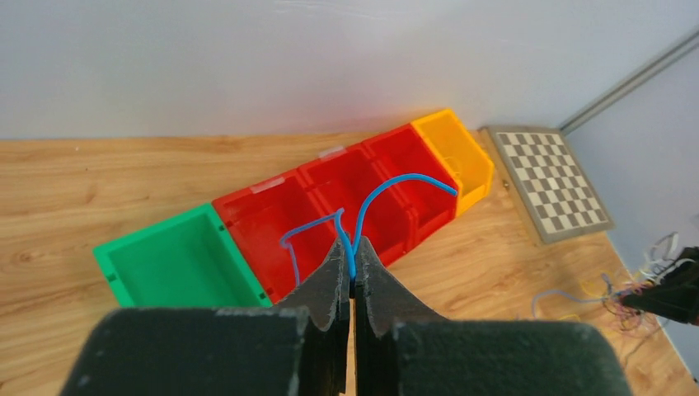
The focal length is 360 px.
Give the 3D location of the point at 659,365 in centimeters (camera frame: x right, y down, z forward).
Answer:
(62.3, 33.8, 72.5)

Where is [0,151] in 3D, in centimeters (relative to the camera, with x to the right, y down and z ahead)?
(-41.4, -5.8, 41.1)

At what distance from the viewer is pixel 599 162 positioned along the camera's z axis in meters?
0.929

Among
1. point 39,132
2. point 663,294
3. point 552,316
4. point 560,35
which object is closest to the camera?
point 39,132

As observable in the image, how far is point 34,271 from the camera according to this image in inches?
14.74

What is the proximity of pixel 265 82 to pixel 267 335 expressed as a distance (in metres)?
0.487

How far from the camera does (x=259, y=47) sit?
0.419m

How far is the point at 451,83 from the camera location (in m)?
0.623

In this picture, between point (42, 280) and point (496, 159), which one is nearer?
point (42, 280)

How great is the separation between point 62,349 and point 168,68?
1.034ft

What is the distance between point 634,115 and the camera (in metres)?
0.851

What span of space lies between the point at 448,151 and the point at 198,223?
0.492 m

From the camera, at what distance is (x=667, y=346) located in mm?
766

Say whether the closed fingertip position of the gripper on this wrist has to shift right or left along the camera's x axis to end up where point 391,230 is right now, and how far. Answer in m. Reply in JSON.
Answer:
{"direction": "right", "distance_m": 0.056}

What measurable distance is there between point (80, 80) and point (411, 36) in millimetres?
401

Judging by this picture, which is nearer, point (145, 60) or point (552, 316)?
point (145, 60)

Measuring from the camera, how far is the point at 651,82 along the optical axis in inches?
32.15

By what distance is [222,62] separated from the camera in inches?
16.61

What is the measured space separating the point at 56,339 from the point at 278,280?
23.5 cm

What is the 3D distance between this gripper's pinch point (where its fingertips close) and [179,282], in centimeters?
35.7

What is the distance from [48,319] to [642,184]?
1.137m

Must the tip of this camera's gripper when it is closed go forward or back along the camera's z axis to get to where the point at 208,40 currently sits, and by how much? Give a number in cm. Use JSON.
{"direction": "forward", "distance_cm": 24.0}

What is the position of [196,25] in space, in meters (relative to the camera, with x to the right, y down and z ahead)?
(-0.166, -0.183, 0.369)

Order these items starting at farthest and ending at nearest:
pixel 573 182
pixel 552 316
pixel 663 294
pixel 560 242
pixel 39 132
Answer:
pixel 573 182, pixel 560 242, pixel 552 316, pixel 663 294, pixel 39 132

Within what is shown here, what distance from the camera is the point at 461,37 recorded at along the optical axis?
0.521m

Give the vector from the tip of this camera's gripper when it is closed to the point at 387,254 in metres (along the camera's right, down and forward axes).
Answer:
(0.048, 0.060, 0.369)

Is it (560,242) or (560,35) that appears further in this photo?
(560,242)
